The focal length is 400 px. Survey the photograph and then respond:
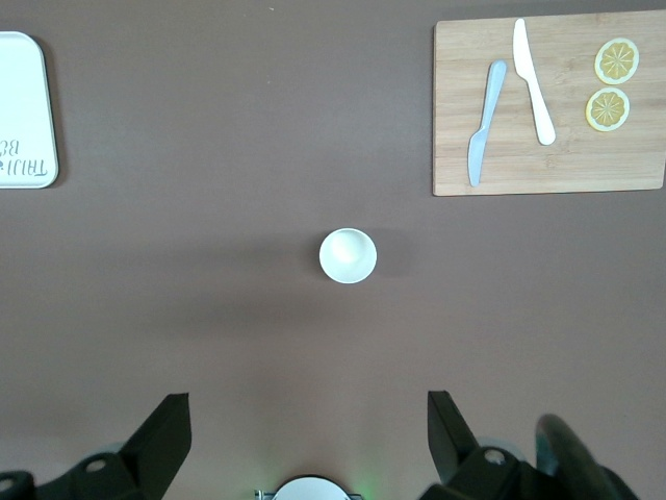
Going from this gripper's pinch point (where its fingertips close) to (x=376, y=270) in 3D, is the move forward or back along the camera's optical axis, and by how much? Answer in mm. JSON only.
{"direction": "forward", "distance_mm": 460}

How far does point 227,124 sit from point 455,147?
335mm

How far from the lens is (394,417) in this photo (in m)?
0.666

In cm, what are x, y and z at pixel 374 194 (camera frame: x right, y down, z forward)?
(5.8, -8.6, 60.4)

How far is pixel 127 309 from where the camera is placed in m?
0.649

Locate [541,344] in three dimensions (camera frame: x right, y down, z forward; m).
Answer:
(0.327, 0.147, 0.635)

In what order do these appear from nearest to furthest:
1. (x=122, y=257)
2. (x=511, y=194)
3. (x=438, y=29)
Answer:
(x=438, y=29) → (x=511, y=194) → (x=122, y=257)

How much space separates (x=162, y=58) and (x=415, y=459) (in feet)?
2.454

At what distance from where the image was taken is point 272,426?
67.7 centimetres

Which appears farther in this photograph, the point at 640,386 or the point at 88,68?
the point at 640,386

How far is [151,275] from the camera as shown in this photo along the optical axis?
0.638m

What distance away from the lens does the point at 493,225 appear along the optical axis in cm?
60.5

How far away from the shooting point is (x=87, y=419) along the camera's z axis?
686mm

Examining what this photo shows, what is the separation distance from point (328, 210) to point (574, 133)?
372 millimetres

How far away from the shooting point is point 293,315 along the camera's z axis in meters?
0.641

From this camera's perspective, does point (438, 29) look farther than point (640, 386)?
No

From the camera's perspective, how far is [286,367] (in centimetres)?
65.7

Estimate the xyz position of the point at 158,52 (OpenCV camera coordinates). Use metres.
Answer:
(-0.256, -0.288, 0.578)

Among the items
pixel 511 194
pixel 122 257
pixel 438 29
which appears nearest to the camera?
pixel 438 29

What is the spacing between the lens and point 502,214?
602 millimetres

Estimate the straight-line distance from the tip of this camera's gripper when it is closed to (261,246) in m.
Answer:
0.476

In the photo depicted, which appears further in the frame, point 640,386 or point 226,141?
point 640,386

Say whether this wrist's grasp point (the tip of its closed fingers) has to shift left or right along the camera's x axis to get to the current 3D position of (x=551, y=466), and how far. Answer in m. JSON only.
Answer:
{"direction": "right", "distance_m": 0.067}

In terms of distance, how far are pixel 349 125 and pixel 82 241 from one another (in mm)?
454

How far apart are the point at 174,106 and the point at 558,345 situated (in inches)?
27.36

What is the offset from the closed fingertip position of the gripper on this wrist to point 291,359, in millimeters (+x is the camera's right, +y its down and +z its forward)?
(-60, 116, 491)

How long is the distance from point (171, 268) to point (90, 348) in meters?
0.202
